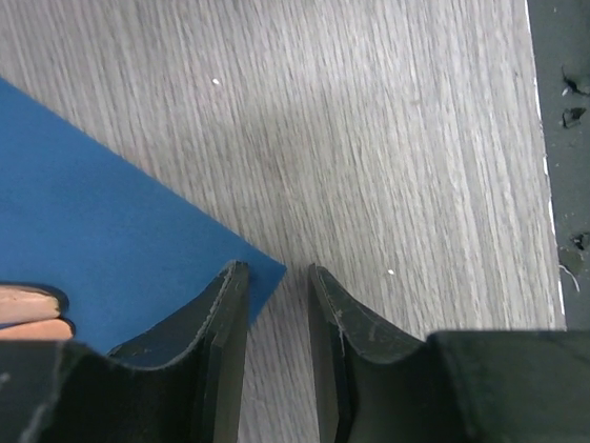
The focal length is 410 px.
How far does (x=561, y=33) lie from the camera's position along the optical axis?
13.9cm

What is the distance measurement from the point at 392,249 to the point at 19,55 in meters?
0.157

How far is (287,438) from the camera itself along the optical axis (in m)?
0.163

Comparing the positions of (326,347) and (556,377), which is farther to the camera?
(326,347)

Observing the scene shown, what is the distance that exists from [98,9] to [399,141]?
11.8 cm

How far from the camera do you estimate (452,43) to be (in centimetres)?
13.8

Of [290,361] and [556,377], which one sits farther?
[290,361]

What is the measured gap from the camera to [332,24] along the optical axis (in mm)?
141

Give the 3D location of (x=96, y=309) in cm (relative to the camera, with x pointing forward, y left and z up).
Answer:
(16.2, 7.9, -3.5)

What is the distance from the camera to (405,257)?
0.149 metres

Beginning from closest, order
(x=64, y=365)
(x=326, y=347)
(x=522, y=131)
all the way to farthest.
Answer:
(x=64, y=365), (x=326, y=347), (x=522, y=131)

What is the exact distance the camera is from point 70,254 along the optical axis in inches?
6.29

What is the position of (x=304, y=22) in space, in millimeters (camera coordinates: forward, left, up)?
(141, -3, 68)

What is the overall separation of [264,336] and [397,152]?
0.275 feet

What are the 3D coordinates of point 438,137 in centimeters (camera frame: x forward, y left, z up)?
(14.3, -4.9, 2.9)

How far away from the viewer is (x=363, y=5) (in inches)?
5.47

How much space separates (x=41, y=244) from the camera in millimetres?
160

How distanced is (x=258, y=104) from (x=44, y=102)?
82mm

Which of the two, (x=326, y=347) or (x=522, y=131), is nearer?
(x=326, y=347)

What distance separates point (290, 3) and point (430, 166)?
7.4 centimetres

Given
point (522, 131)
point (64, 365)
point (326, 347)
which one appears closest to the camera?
point (64, 365)

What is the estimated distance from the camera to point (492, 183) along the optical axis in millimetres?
143
